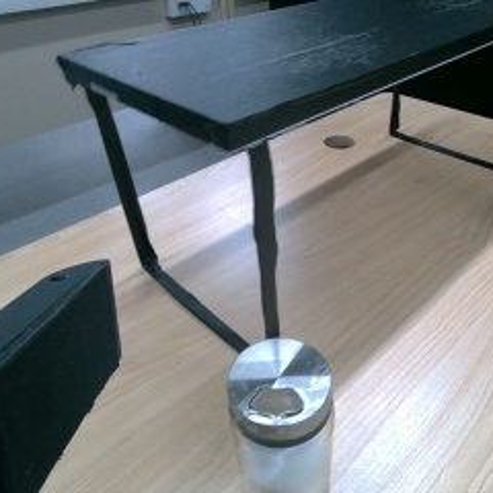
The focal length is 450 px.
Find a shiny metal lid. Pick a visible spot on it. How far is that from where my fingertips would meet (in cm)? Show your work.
Where the fingertips would meet: at (317, 276), depth ≈ 11.4 cm
Shiny metal lid: at (280, 403), depth ≈ 28.1 cm
Forward = object depth − fingertip depth = 28.1 − 11.4 = 16.7 cm
Right of the fingertips ≈ -0.9 cm
Down from the fingertips ≈ 9.1 cm
Distance = √(forward² + right² + down²) = √(16.7² + (-0.9)² + 9.1²) = 19.0 cm
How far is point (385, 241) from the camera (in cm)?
60.8
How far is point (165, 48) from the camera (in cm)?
42.8
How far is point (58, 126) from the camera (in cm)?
153.8
